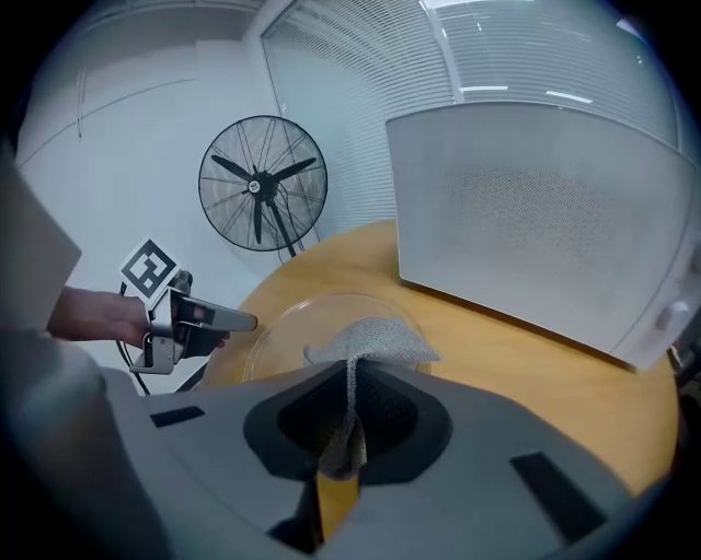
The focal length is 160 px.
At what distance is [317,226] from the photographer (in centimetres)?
129.6

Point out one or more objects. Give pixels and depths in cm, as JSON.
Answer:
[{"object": "cloth", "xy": [375, 340], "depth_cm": 11.0}, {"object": "plate", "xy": [287, 327], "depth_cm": 26.7}]

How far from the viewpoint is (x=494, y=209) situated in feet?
0.433

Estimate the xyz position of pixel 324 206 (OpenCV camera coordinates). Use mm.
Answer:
(-200, -527, 1124)

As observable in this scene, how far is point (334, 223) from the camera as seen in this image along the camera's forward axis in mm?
1171

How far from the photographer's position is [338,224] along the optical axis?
3.768ft

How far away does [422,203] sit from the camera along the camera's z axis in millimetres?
191

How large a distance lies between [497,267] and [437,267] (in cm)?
8.1

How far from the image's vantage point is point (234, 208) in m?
0.778

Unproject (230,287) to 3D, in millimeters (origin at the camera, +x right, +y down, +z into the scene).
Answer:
(-892, 55, 1054)

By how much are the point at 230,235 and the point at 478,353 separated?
1.158 m

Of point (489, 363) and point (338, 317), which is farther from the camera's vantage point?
point (338, 317)

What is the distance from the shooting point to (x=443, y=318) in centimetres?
22.0

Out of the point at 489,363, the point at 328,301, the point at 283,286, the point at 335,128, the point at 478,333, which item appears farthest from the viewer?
the point at 335,128

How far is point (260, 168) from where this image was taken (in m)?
0.714

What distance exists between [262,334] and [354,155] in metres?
0.953

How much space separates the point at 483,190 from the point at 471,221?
3.6cm

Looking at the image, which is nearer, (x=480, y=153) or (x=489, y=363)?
(x=480, y=153)
